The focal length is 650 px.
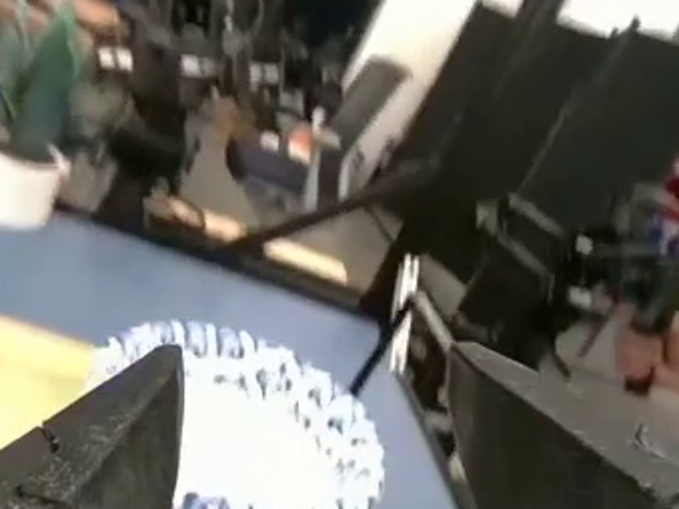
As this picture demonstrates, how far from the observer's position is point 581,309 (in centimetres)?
101.2

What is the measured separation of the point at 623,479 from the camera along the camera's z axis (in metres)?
0.067

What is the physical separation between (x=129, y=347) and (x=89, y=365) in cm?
7.5

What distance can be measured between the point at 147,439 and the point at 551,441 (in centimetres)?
4.9

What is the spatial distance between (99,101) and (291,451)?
412 millimetres

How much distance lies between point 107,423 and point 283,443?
39.3 cm

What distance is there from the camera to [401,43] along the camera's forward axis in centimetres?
377.2

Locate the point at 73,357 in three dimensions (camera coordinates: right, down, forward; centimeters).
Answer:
(-19.7, 7.6, 45.7)

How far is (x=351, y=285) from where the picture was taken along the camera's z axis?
96.8 centimetres

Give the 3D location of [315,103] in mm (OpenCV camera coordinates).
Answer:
(-111, -635, 2746)

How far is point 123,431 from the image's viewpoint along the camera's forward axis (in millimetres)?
71

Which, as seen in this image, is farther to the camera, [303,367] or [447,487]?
[447,487]

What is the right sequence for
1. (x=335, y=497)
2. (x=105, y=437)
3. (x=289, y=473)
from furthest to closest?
(x=289, y=473) → (x=335, y=497) → (x=105, y=437)

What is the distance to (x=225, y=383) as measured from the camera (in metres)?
0.464

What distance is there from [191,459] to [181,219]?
0.516 meters

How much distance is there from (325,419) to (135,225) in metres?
0.448

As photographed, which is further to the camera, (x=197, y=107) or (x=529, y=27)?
(x=529, y=27)

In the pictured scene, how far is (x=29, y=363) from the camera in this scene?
429 mm

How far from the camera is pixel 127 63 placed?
615mm

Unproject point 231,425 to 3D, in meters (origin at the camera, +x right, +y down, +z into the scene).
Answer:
(-0.077, 0.120, 0.446)

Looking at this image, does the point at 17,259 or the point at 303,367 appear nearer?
the point at 303,367

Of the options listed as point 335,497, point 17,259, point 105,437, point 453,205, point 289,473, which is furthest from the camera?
point 453,205

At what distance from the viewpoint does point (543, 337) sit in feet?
3.401
